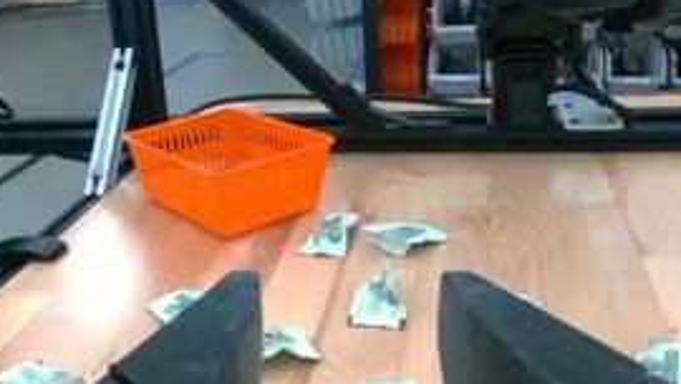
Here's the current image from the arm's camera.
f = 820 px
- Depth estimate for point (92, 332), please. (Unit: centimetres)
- 47.9 cm
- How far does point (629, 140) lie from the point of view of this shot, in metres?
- 0.725 m
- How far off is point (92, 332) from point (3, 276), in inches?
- 4.7 in
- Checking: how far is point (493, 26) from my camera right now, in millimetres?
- 706 mm
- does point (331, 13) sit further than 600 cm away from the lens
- no
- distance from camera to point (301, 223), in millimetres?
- 622 mm
